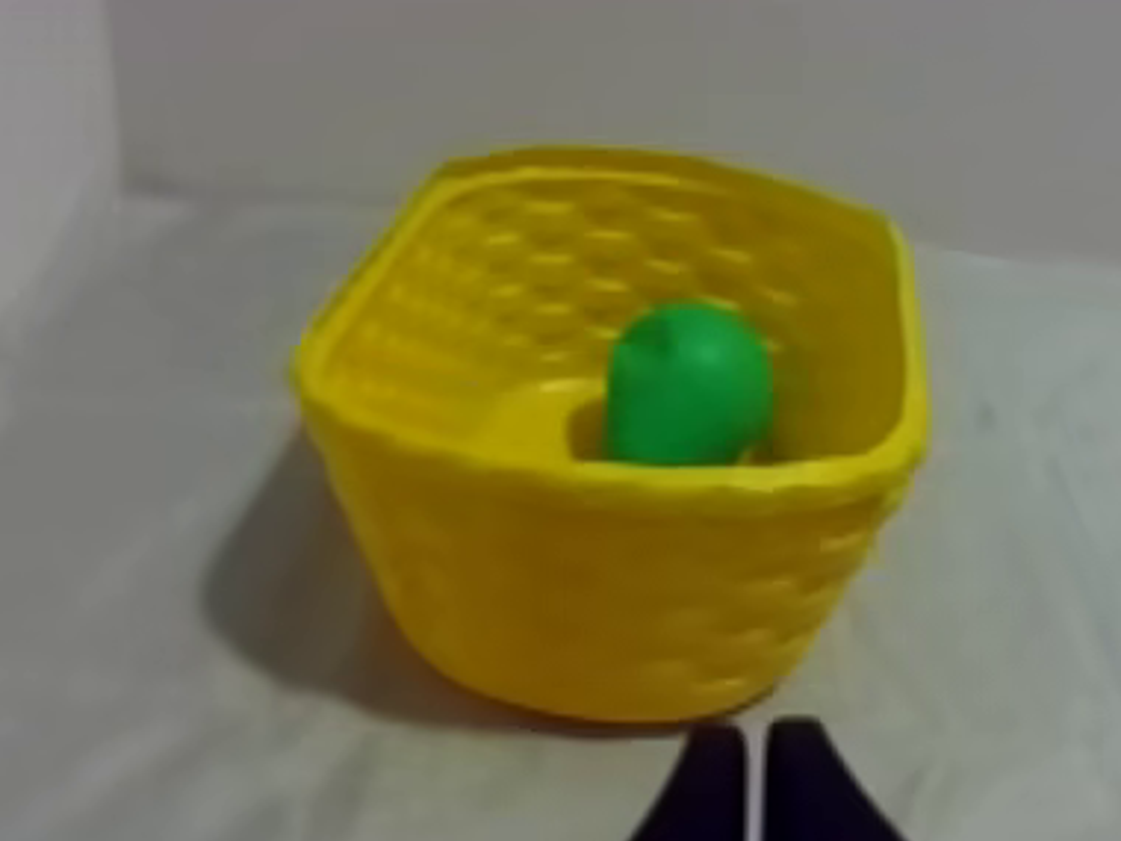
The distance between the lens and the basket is three hundred seventeen millimetres.
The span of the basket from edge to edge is one hundred eighty-four millimetres.
